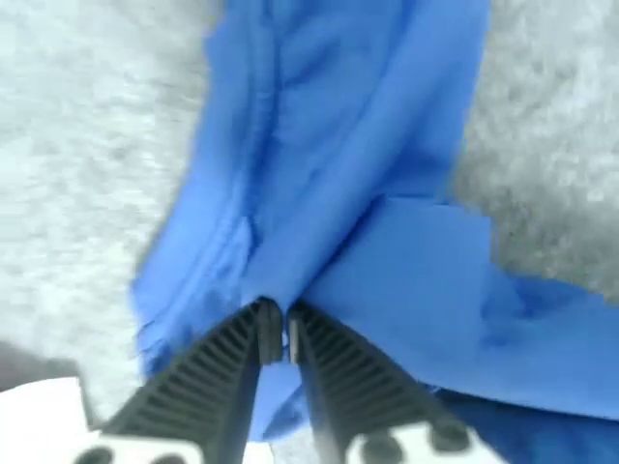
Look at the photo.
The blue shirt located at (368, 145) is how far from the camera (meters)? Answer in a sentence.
The distance from the camera to the blue shirt located at (368, 145) is 0.140 m.
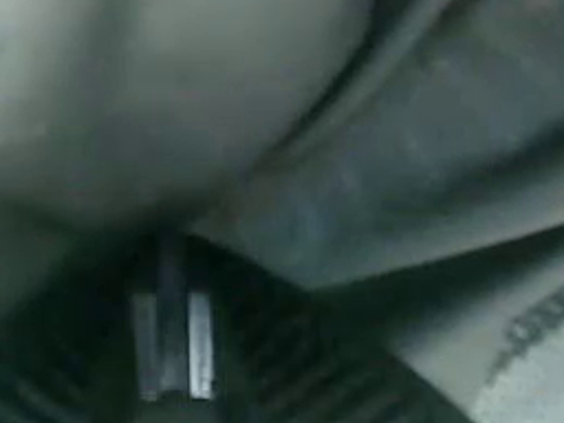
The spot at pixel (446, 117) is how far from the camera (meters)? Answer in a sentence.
The distance from the camera to the spot at pixel (446, 117) is 0.106 m.
